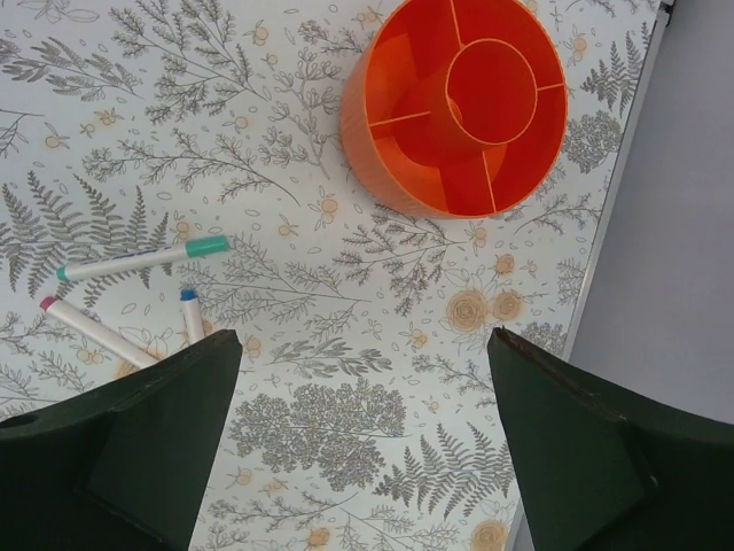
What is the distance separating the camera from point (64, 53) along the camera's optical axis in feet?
1.043

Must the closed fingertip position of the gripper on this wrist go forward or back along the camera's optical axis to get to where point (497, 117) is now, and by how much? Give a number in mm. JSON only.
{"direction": "forward", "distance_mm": 168}

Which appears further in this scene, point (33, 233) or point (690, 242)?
point (690, 242)

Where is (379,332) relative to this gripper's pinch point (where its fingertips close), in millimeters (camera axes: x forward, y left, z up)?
(249, -12, -26)

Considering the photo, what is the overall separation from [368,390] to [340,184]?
0.182 meters

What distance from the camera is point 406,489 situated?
42.6cm

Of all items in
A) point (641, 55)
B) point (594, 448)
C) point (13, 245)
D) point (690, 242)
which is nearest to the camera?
point (594, 448)

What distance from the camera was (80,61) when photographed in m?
0.321

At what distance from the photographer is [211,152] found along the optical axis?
0.348 metres

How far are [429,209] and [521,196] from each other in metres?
0.071

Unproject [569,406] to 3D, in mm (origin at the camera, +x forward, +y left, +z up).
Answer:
(90, -41, -25)

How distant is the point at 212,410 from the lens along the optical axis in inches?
4.86

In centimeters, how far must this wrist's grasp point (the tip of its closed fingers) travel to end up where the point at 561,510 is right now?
7.5

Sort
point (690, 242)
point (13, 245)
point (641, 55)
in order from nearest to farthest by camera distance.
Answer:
point (13, 245) < point (690, 242) < point (641, 55)

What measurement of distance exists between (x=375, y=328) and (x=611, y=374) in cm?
23.1

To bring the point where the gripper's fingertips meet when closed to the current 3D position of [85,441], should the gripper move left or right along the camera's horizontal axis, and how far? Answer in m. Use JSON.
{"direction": "left", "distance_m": 0.042}

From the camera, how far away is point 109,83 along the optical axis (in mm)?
327

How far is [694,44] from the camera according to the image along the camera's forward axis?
1.384ft

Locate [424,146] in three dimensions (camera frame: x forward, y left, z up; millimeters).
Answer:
(316, -40, 94)

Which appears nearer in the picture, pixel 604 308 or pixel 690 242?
pixel 690 242

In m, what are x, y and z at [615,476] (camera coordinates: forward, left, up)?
(0.074, -0.041, -0.033)

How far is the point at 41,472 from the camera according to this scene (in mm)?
60

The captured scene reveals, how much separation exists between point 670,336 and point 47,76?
527 mm

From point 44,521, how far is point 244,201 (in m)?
0.315

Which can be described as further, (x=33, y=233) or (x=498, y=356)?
(x=33, y=233)

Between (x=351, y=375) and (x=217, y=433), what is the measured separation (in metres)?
0.274

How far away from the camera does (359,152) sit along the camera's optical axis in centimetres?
30.9
